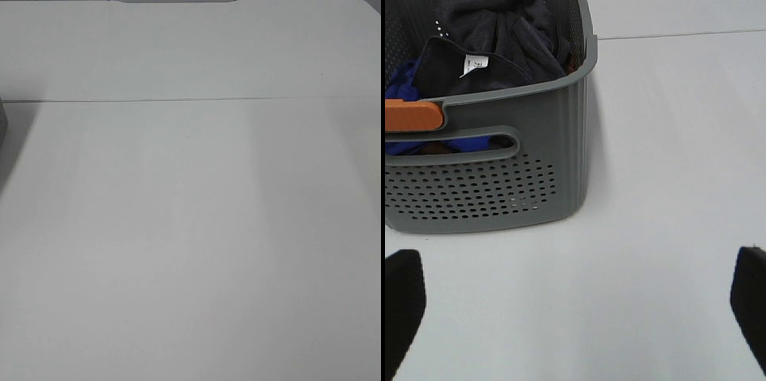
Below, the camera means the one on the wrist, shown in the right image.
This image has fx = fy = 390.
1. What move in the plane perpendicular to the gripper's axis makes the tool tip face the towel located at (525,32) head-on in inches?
2.4 left, 2.4 up
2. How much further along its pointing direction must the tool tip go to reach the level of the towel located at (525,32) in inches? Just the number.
17.0
